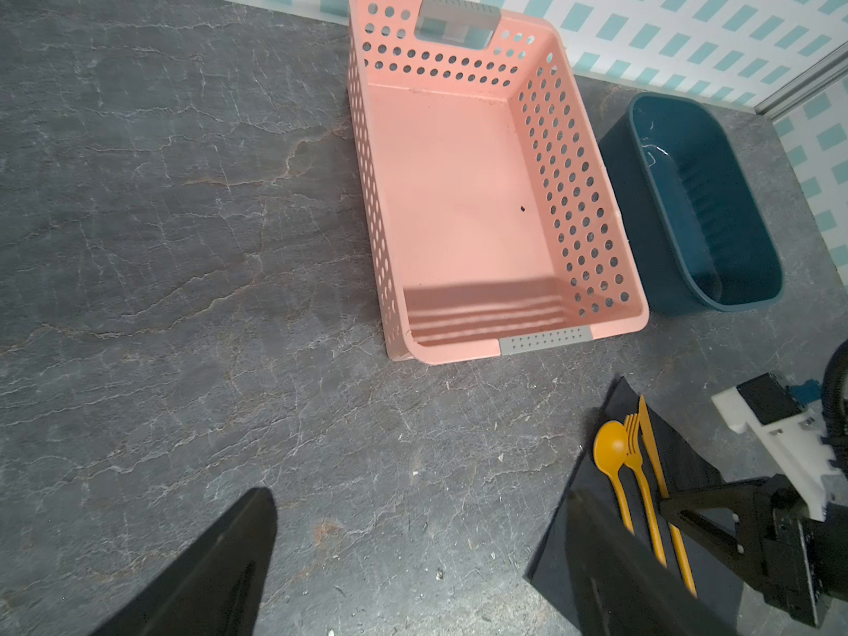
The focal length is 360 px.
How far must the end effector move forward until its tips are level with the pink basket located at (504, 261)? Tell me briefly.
27.5 centimetres from the fingertips.

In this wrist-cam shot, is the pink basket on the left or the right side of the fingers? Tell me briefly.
right

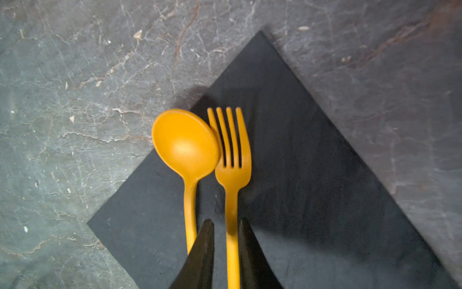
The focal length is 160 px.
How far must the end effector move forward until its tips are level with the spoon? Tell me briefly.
2.1 centimetres from the fingertips.

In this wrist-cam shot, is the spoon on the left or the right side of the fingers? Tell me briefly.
left

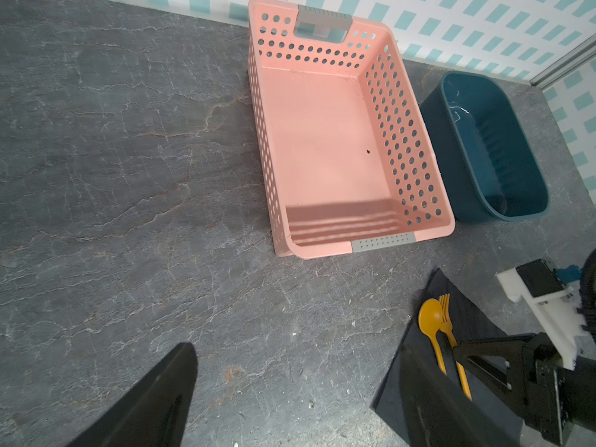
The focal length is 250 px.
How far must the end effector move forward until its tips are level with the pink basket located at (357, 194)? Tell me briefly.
27.3 centimetres from the fingertips.

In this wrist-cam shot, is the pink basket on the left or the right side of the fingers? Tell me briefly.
right

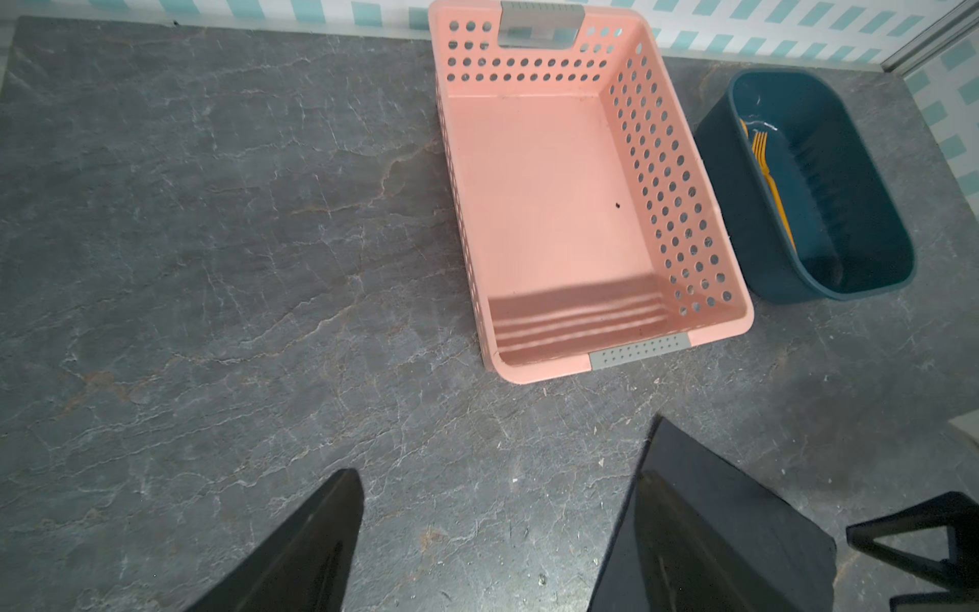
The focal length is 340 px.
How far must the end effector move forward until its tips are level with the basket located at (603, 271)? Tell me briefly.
25.0 centimetres from the fingertips.

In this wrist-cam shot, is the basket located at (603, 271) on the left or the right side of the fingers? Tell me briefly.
right

